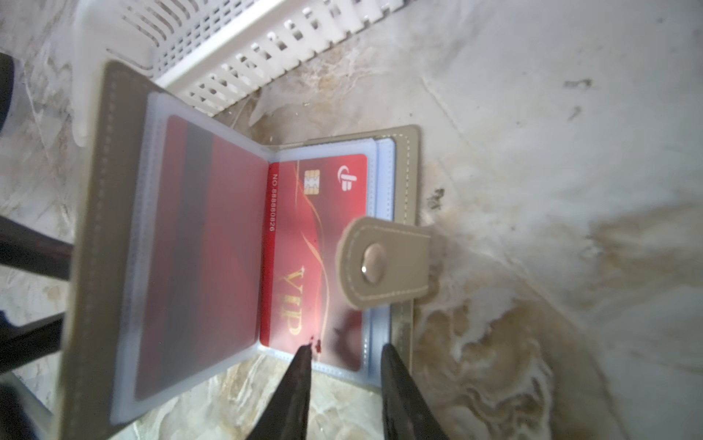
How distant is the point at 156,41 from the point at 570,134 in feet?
0.892

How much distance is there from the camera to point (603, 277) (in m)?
0.078

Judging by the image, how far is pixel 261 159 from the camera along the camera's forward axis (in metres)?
0.121

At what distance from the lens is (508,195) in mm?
90

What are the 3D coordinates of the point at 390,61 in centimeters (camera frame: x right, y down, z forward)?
(2.0, -6.8, 11.4)

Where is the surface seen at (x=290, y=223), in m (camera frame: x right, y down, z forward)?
(-0.026, 0.002, 0.116)

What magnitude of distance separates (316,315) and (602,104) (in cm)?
12.6

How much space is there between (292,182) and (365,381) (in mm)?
86

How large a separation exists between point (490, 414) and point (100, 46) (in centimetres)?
30.1

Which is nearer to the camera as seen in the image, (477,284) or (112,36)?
(477,284)

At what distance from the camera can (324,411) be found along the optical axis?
11.4 centimetres

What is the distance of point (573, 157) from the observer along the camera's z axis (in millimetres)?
83

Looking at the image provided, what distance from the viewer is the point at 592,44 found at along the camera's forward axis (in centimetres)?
8.3

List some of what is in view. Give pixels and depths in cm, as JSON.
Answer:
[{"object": "white perforated basket", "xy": [266, 49], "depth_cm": 11.4}]

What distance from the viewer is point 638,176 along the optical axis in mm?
76

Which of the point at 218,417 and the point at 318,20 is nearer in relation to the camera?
the point at 318,20

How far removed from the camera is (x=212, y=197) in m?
0.098

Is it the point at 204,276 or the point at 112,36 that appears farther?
the point at 112,36
